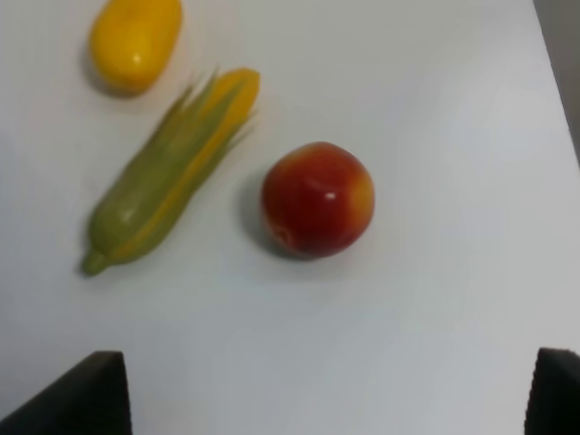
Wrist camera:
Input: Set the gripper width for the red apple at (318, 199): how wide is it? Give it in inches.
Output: 3.1
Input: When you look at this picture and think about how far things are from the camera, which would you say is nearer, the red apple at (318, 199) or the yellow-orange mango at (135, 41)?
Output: red apple
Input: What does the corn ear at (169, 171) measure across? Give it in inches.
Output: 1.8
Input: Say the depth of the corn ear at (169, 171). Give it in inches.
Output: 16.7
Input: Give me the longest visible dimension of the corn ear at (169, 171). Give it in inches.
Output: 7.6
